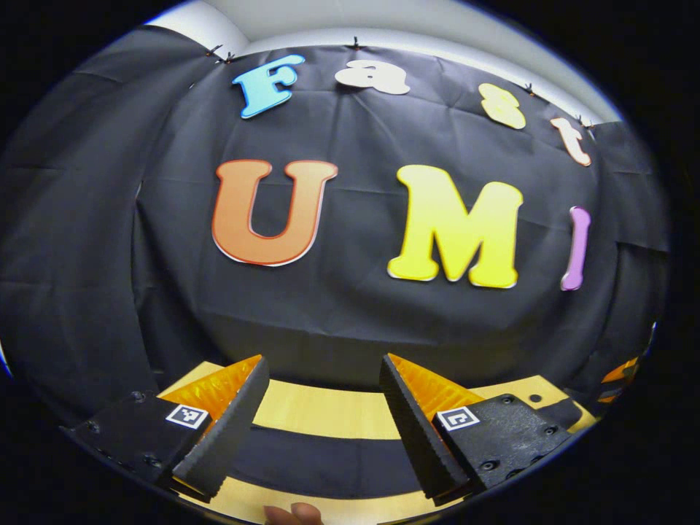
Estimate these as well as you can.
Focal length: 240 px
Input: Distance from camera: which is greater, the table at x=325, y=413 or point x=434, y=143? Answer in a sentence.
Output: The farther one is point x=434, y=143.
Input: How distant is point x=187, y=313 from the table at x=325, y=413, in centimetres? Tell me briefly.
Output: Somewhere around 47.7 centimetres.
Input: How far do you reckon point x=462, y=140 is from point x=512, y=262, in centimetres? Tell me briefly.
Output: Best guess: 39.3 centimetres.
